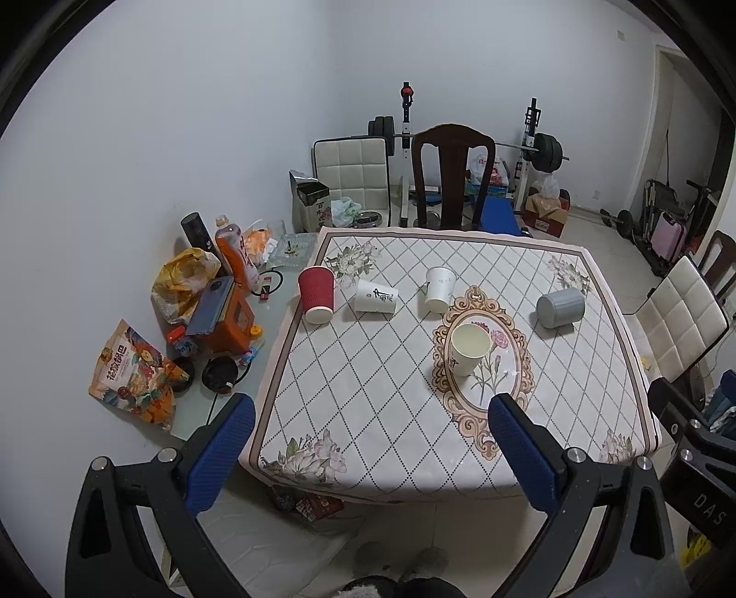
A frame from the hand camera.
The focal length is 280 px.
Prompt: Pick the nearer of the red cup seen at [316, 295] and the cream paper cup seen at [469, 348].
Response: The cream paper cup

Prompt: Can you measure the dark wooden chair seen at [453, 175] to the white printed cup seen at [376, 297]?
Response: ~968 mm

Prompt: Is the gap between the camera and point [446, 97] smaller than 700 mm?
Response: No

Prompt: Which is closer: the white printed cup seen at [376, 297], point [445, 131]?
Response: The white printed cup seen at [376, 297]

Prompt: I'd like to know how much farther point [407, 246] is than the orange box seen at [226, 322] from where the camera is.
Response: ~274 mm

Prompt: depth of the dark wooden chair seen at [453, 175] relative to the grey cup seen at [560, 307], how much more
Response: ~704 mm

Prompt: Which is the more distant of point [497, 341] and the patterned table seen at [368, 414]?
Response: Point [497, 341]

